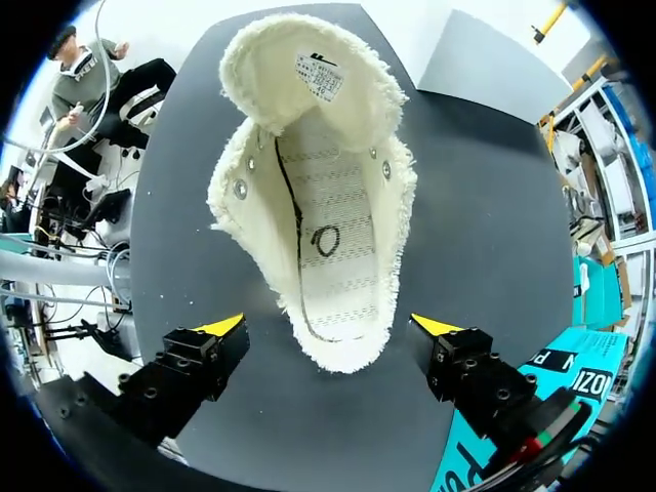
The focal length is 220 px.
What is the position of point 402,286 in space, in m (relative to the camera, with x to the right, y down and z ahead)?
(0.063, 0.037, 0.179)

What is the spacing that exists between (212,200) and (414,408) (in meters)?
0.246

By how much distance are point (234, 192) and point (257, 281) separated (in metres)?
0.102

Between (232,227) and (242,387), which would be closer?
(232,227)

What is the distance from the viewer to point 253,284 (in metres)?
0.175

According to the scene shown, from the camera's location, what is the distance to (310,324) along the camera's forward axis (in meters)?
0.163

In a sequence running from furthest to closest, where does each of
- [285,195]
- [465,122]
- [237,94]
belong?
1. [465,122]
2. [285,195]
3. [237,94]

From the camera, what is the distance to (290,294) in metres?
0.131

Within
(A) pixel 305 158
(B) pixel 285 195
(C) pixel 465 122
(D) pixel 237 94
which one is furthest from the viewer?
(C) pixel 465 122

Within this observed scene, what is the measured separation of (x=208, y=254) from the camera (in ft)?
0.582

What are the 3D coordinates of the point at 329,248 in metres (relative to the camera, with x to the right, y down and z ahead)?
(-0.001, 0.004, 0.172)

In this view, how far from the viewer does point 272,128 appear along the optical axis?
0.109 metres

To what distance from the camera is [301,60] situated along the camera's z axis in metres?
0.079

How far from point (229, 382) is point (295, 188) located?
0.196 meters

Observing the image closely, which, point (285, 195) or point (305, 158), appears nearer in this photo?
point (285, 195)

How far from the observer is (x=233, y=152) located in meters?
0.090

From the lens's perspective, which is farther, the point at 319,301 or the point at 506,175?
the point at 506,175

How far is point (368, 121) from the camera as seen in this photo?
0.090m

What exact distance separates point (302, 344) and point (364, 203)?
4.74 inches

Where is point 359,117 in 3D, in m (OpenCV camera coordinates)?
(0.015, -0.064, 0.095)

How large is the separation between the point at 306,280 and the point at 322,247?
29 millimetres

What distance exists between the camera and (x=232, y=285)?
0.174 meters

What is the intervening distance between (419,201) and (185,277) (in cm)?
23.8
